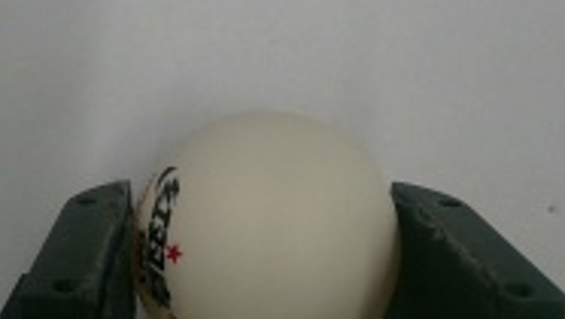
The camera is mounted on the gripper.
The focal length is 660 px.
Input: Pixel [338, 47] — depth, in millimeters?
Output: 127 mm
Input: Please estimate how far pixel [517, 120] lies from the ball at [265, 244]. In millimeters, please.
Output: 74 mm
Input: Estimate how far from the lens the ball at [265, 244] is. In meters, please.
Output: 0.075 m
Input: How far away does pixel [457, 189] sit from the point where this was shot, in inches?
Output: 5.0 in
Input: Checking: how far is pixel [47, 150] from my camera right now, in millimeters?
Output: 119 mm
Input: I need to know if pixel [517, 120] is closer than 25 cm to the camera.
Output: yes
